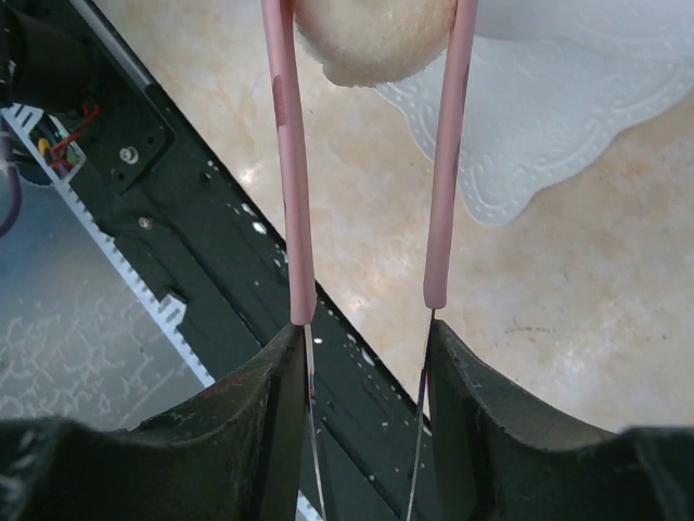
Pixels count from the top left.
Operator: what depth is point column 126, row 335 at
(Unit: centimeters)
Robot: 40.8 cm
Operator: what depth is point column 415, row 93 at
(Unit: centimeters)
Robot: 29.7 cm
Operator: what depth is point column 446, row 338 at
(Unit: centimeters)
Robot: 12.2 cm
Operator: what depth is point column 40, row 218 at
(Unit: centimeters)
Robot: 42.7 cm
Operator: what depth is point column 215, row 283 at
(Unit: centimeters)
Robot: 37.3 cm
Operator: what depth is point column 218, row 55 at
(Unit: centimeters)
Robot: 35.8 cm
